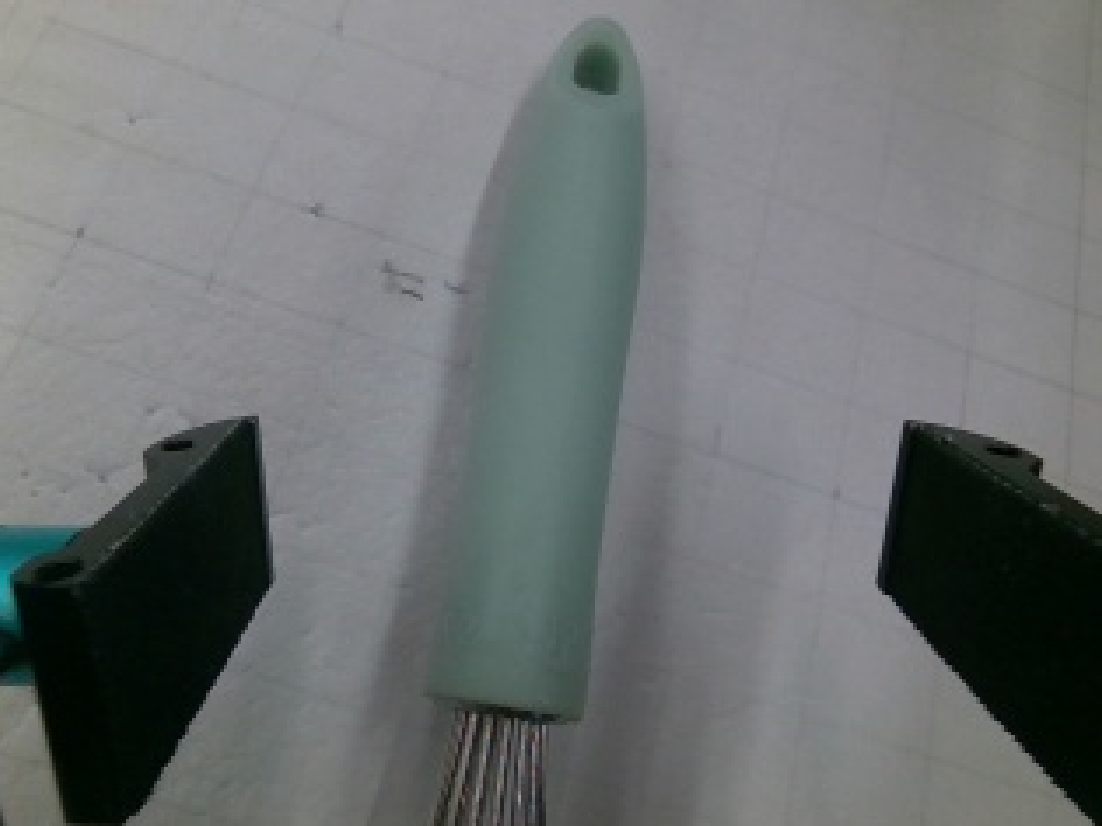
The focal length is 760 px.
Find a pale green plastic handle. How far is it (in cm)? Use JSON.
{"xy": [512, 649], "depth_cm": 9.4}
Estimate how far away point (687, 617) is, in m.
0.127
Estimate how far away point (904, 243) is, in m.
0.158
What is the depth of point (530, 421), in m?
0.108
